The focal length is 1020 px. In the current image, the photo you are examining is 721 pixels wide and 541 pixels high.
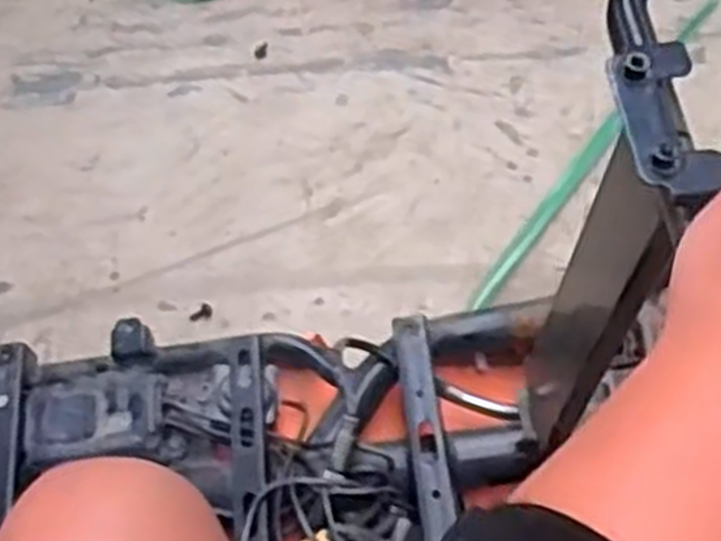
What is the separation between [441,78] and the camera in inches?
47.58

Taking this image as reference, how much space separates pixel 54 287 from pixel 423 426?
532mm

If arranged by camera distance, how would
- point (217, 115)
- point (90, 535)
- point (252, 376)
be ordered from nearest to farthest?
point (90, 535) → point (252, 376) → point (217, 115)

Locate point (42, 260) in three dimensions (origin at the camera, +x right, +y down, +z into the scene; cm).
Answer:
(-34.3, -1.1, 108.3)

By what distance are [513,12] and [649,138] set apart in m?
0.94

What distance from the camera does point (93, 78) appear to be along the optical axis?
1201 mm

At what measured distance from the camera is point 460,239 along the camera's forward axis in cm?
113.0

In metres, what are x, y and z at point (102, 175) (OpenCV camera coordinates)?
(-0.290, -0.107, 1.127)

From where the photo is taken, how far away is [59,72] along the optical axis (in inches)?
47.76

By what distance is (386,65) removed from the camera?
1217 millimetres

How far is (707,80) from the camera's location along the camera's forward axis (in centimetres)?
118.8

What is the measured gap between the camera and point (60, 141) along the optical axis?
1159mm

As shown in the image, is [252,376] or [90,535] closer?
[90,535]

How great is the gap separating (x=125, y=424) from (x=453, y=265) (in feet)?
1.59

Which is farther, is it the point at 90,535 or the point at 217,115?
the point at 217,115

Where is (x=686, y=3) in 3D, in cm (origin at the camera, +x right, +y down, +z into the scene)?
(39.8, -32.8, 124.8)

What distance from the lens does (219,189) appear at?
1136 mm

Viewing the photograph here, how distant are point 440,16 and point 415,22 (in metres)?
0.03

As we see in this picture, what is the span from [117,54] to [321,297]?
16.84 inches

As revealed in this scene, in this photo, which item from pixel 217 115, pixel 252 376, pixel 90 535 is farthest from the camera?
pixel 217 115

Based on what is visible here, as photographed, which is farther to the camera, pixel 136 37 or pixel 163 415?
pixel 136 37

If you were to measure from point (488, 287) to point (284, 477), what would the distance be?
0.43 metres

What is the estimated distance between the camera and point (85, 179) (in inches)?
44.25
